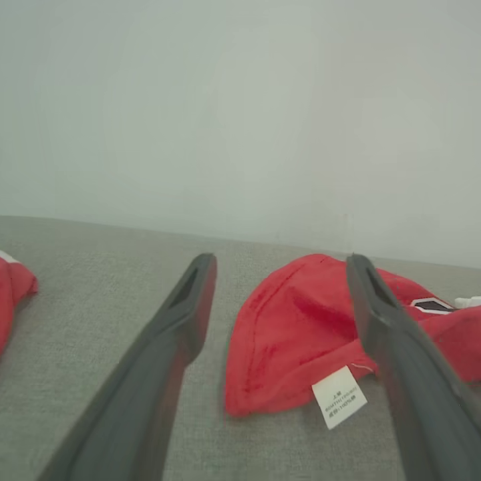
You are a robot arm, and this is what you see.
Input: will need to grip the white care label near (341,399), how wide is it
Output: Around 2.6cm.
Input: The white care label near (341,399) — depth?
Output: Around 18.6cm.
